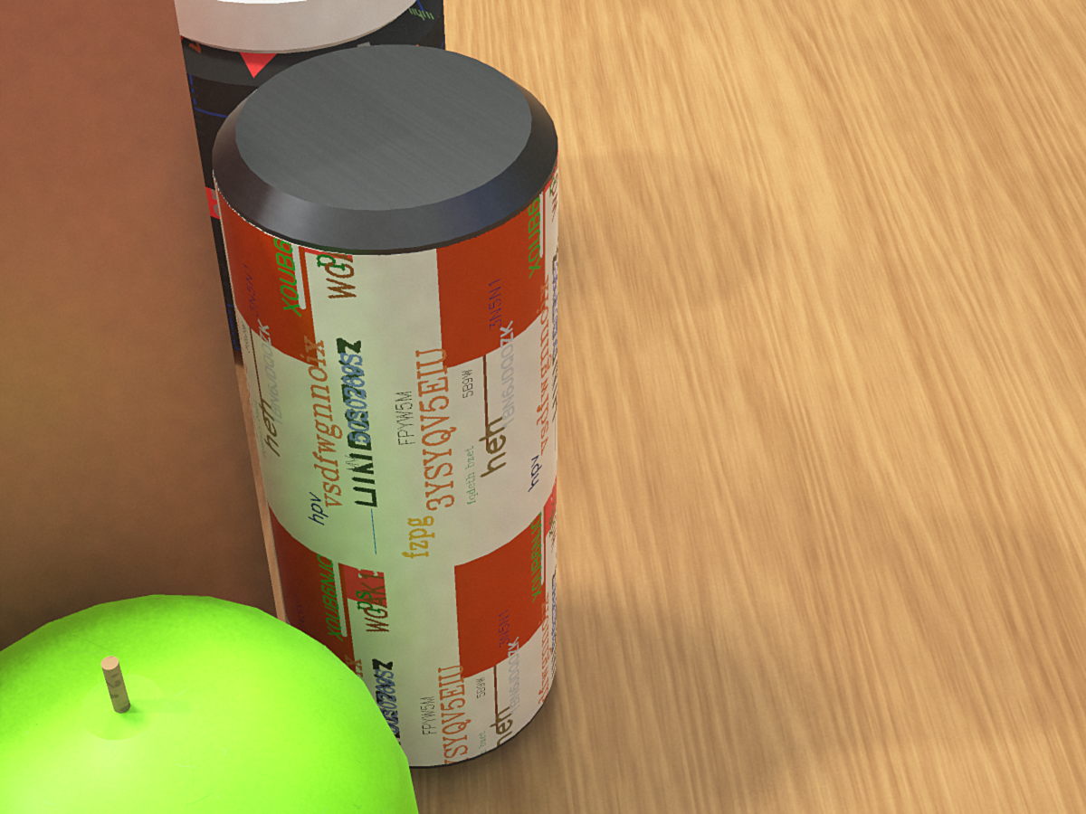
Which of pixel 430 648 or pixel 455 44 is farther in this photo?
pixel 455 44

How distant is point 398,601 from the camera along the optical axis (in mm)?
295

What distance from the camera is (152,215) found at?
257 millimetres

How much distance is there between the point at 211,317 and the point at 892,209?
0.25m

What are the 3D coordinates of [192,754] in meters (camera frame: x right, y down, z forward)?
(-0.050, 0.050, 0.245)

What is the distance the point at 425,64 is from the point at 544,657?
120 mm

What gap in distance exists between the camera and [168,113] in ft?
0.81

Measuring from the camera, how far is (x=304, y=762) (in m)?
0.25

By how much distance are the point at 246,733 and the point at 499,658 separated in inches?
2.89

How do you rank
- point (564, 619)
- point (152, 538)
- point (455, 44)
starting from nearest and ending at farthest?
point (152, 538) → point (564, 619) → point (455, 44)

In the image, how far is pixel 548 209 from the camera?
260 millimetres

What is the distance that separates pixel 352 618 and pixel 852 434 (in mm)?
150

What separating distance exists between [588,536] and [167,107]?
6.41 inches

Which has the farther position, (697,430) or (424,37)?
(697,430)

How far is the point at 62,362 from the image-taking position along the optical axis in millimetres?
264

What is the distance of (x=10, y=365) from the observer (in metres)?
0.26

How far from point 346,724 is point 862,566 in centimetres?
14.9

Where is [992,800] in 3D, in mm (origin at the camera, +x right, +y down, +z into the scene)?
(86, 76, 328)

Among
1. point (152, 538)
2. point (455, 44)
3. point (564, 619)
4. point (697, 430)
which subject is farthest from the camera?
point (455, 44)

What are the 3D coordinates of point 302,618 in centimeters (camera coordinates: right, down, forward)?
(-4.4, 3.9, 31.2)

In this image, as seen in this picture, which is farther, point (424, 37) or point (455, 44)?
point (455, 44)

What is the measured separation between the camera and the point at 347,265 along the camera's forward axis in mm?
245

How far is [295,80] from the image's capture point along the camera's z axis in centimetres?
26.8
